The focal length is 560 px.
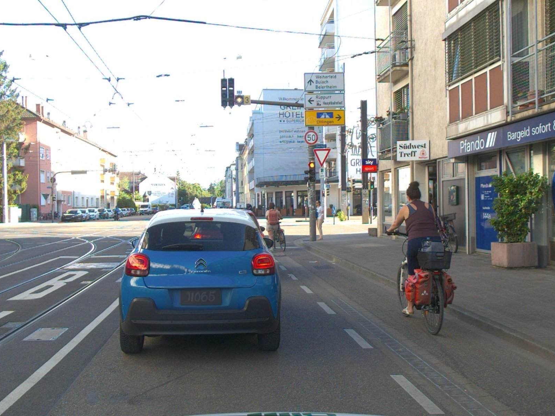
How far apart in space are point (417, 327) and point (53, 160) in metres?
74.5

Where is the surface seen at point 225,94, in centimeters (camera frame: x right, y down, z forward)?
(-213, -444, 2285)

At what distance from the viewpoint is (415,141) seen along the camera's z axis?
58.6 ft

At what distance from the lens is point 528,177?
11441mm

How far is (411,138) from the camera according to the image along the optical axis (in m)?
19.1

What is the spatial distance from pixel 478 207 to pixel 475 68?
11.6 feet

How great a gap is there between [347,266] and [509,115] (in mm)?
5147

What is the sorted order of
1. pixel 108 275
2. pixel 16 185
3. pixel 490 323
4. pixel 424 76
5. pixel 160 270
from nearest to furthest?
pixel 160 270 → pixel 490 323 → pixel 108 275 → pixel 424 76 → pixel 16 185

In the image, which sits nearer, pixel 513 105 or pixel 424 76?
pixel 513 105

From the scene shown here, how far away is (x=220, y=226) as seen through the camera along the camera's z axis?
18.6ft

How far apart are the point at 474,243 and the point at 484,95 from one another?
12.7 ft

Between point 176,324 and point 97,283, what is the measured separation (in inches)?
246

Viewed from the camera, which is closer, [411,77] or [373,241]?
[411,77]

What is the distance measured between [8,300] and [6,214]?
54518 millimetres

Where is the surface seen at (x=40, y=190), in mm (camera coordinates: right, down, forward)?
(-29192, -2100, 68050)

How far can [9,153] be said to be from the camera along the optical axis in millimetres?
59146

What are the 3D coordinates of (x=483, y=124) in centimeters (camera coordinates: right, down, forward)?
(472, -183, 1295)

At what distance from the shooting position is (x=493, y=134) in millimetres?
12795

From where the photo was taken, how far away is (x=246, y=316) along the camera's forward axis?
549 centimetres

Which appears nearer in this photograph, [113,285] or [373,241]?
[113,285]

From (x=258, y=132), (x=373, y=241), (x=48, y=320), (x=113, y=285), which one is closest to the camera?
(x=48, y=320)

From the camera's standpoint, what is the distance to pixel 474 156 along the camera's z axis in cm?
1491

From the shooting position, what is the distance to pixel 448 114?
1478cm
